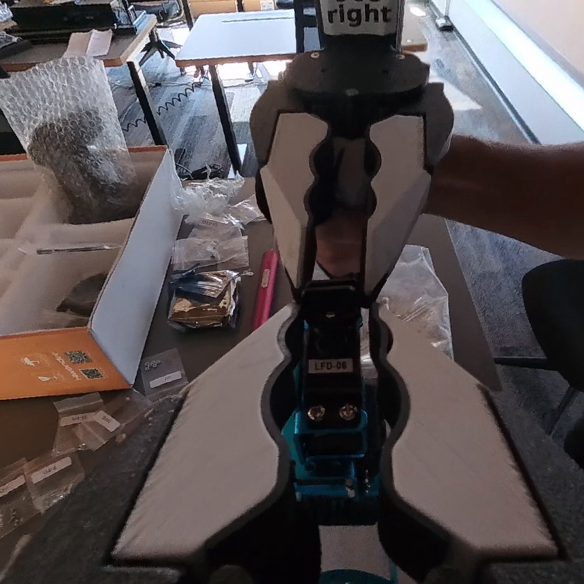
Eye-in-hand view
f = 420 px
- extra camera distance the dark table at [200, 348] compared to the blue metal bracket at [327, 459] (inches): 12.7
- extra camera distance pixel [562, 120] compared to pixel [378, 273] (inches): 90.1
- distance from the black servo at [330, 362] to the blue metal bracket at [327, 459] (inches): 1.3
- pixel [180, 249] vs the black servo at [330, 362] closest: black servo at [330, 362]
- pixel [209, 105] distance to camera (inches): 151.6
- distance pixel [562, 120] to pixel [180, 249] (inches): 107.0
